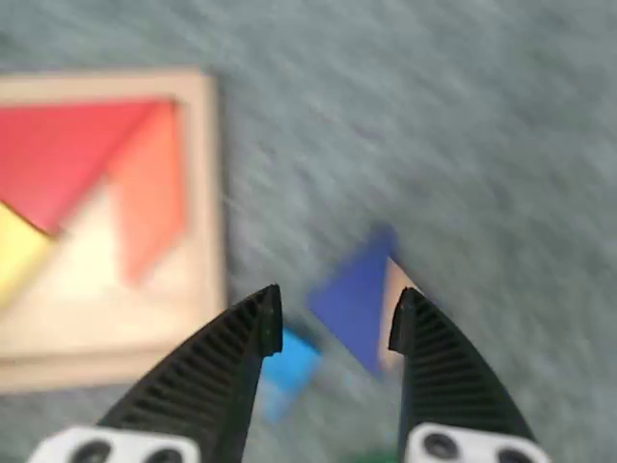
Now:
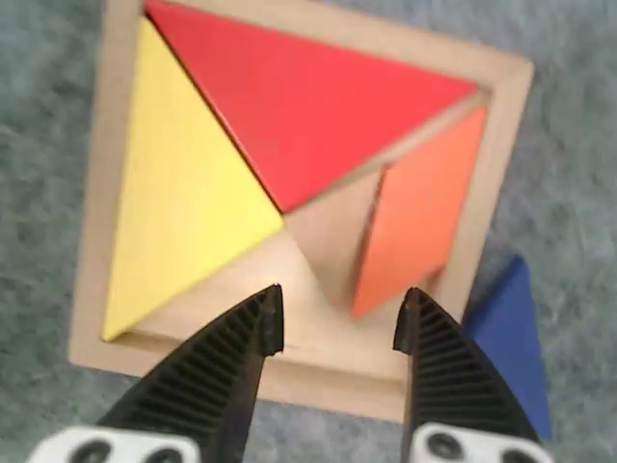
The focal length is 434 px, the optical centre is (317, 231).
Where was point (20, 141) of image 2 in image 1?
out of view
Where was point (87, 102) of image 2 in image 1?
out of view
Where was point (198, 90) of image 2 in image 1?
out of view
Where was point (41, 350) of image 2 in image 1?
out of view
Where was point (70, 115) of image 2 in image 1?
out of view
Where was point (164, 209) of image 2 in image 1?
out of view
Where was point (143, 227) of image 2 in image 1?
out of view
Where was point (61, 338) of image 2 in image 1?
out of view
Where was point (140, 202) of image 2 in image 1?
out of view
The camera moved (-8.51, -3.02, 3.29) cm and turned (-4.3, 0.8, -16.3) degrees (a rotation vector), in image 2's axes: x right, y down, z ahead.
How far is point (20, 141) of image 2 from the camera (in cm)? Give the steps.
In image 1: out of view, so can't triangulate
Estimated depth: about 13.2 cm
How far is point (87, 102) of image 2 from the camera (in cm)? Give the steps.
In image 1: out of view, so can't triangulate
Estimated depth: about 13.1 cm
